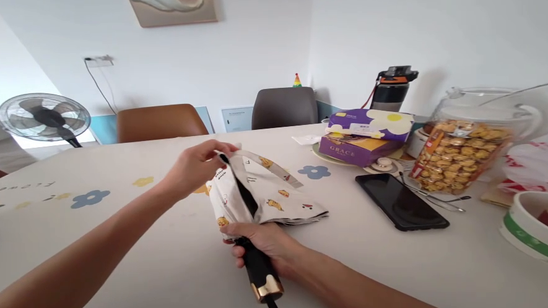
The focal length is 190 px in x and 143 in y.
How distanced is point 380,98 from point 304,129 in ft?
0.910

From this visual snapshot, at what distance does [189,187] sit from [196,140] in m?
0.589

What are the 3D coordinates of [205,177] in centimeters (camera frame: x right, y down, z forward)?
(-9.2, 4.0, 24.6)

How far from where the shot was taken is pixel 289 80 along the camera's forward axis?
5.430 feet

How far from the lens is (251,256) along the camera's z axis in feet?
0.758

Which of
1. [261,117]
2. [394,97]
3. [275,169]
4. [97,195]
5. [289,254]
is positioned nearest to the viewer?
[289,254]

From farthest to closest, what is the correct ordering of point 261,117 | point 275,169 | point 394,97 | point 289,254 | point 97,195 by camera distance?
point 261,117 → point 394,97 → point 97,195 → point 275,169 → point 289,254

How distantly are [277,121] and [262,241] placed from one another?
3.917ft

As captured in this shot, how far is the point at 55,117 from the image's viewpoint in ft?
4.003

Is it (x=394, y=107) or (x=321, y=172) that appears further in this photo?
(x=394, y=107)

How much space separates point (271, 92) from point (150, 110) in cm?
74.8

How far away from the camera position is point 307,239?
0.301 metres

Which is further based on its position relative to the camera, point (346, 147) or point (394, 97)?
point (394, 97)

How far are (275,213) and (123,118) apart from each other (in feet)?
3.252

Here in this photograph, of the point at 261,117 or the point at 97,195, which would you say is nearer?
the point at 97,195

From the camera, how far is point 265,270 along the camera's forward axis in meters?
0.212

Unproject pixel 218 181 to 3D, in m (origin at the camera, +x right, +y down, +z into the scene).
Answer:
(-0.109, 0.072, 0.366)

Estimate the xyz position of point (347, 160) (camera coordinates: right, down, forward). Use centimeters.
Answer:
(17.8, 2.1, 49.1)

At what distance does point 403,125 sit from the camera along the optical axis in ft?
1.459

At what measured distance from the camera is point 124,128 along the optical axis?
2.856ft

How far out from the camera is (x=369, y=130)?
0.479 metres

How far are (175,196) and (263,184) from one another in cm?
20.7

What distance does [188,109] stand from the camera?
100.0 centimetres
